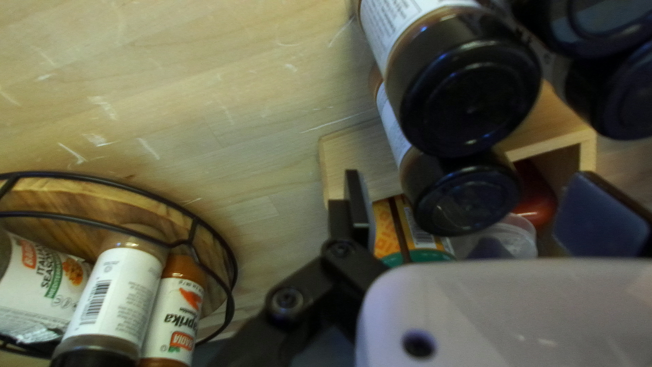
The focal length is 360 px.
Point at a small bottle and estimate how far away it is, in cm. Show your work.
Location: (105, 334)
Edges: (81, 297), (147, 322)
Size in the image = sqrt((147 - 81)**2 + (322 - 297)**2) = 71 px
Real size ~ 4.2 cm
Depth = focal length * real size / size in the image = 360 * 4.2 / 71 = 21.3 cm
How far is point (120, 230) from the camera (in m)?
0.225
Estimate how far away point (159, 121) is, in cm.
23.2
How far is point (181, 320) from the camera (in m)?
0.254
